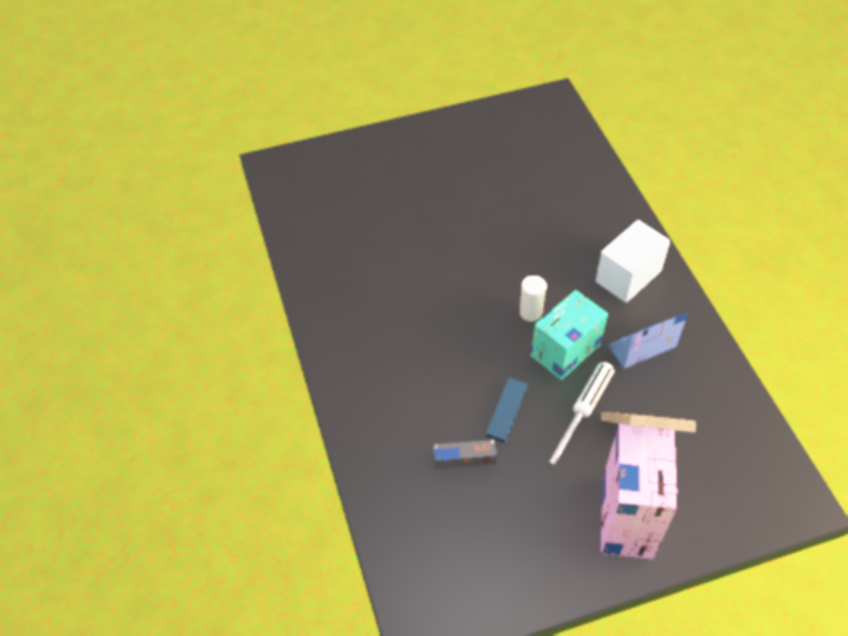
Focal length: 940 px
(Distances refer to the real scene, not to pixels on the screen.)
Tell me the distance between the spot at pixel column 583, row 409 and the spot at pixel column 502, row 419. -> 9.8 centimetres
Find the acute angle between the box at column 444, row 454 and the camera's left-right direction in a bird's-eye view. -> 4°
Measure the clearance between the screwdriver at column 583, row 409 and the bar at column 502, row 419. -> 5.8 centimetres
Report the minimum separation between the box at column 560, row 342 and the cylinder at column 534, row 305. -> 3.2 centimetres
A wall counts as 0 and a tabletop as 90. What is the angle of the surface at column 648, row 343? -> 0°
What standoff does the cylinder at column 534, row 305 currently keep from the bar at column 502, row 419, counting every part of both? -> 9.8 centimetres
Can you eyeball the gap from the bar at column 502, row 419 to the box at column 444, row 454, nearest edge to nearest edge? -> 1.2 centimetres
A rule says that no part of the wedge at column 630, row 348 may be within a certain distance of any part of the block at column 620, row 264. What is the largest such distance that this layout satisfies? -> 4.8 centimetres
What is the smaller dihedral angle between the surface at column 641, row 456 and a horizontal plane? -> 0°
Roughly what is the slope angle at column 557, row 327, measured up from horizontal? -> 1°
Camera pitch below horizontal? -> 54°
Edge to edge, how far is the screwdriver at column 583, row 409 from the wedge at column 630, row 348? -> 2.0 centimetres
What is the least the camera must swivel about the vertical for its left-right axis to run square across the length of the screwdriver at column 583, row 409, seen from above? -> 32°
